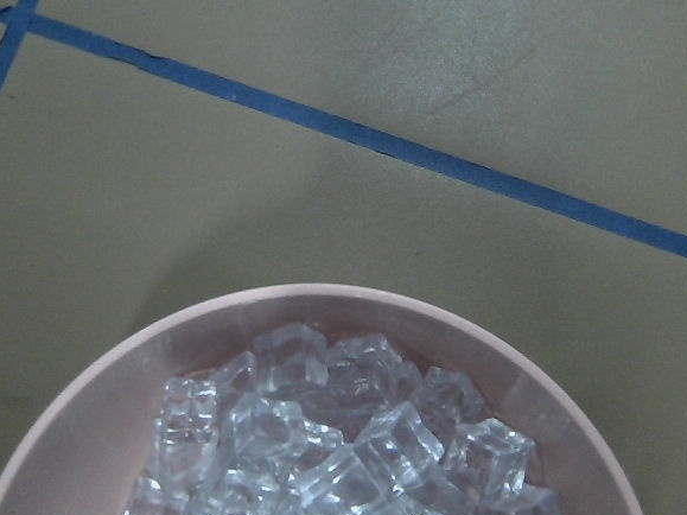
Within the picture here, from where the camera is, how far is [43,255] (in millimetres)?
260

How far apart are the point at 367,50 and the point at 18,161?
6.99 inches

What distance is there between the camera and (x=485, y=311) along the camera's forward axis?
10.23 inches

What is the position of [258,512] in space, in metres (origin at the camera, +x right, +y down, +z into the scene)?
(-0.030, 0.090, 0.192)

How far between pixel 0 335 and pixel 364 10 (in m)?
0.235

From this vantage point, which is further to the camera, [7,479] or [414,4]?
[414,4]

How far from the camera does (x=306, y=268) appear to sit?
261 mm

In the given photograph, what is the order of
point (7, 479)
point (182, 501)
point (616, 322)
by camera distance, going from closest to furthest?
point (7, 479)
point (182, 501)
point (616, 322)

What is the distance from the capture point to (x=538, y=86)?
0.886 feet

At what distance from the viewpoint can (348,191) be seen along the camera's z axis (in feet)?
0.867

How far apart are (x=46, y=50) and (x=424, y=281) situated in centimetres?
21.6

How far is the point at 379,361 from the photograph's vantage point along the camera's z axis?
20.6 cm

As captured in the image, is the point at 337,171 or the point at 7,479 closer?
the point at 7,479

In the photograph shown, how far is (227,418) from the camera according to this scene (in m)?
0.204

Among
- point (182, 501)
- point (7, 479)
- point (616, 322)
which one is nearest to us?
point (7, 479)

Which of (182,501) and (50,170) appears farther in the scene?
(50,170)

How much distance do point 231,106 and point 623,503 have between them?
0.744ft

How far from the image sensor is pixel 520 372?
164 mm

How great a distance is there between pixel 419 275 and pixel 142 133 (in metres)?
0.150

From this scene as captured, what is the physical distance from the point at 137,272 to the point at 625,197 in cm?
23.7

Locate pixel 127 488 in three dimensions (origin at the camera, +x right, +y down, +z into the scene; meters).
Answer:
(-0.085, 0.091, 0.215)

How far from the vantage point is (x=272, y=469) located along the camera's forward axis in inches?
7.73

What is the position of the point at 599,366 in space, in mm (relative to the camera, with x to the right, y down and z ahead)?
(120, 51, 258)
